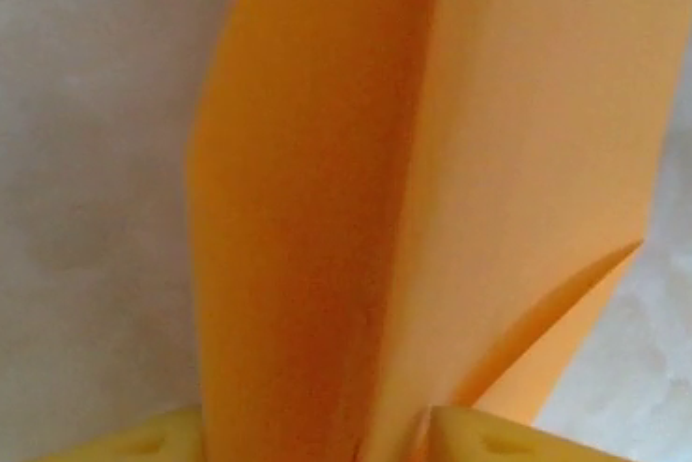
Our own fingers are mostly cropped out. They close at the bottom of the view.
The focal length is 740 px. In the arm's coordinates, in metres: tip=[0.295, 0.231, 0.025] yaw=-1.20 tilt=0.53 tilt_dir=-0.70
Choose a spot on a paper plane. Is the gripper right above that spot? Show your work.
Paper plane: pixel (451, 83)
Going straight down, the gripper lands at: (315, 430)
Gap right in the image: about 0.027 m
Gap up in the image: about 0.043 m
Image right, in the arm's axes = (cos(yaw), sin(yaw)) = (cos(-1.20), sin(-1.20)) = (0.362, -0.932)
Image up, in the arm's axes = (-sin(yaw), cos(yaw)) = (0.932, 0.362)
Move = gap right * image right + gap up * image up = 0.027 * (0.362, -0.932) + 0.043 * (0.932, 0.362) = (0.050, -0.010) m
Goal = tip + move = (0.295, 0.231) + (0.050, -0.010) = (0.345, 0.221) m
Distance to move = sqrt(0.050^2 + (-0.010)^2) = 0.051 m
Lined up (within 0.02 m)? 0.051 >= 0.02, so no
